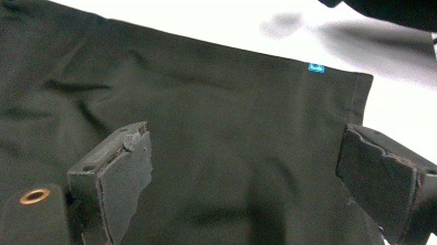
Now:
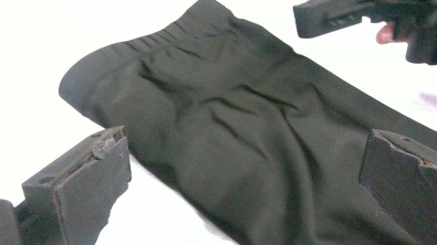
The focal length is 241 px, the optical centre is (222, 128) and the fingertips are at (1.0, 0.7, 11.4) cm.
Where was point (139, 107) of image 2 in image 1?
out of view
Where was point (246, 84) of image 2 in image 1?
[52, 77]
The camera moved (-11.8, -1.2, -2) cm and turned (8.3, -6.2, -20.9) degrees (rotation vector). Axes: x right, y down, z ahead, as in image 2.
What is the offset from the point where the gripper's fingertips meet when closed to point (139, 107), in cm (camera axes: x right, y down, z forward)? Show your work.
Match in image 1: out of view, so can't triangulate
Estimated depth ≈ 17.8 cm
Right of the camera = (x − centre x) × depth ÷ focal length = (139 − 222) × 17.8 ÷ 241 = -6.1 cm
Down from the camera = (y − centre y) × depth ÷ focal length = (107 − 128) × 17.8 ÷ 241 = -1.6 cm
Offset = (right, down, depth) − fingertips = (-6.1, -1.6, 17.8) − (1.0, 0.7, 11.4) = (-7.1, -2.3, 6.4) cm
Would closing now pinch that exact spot? no
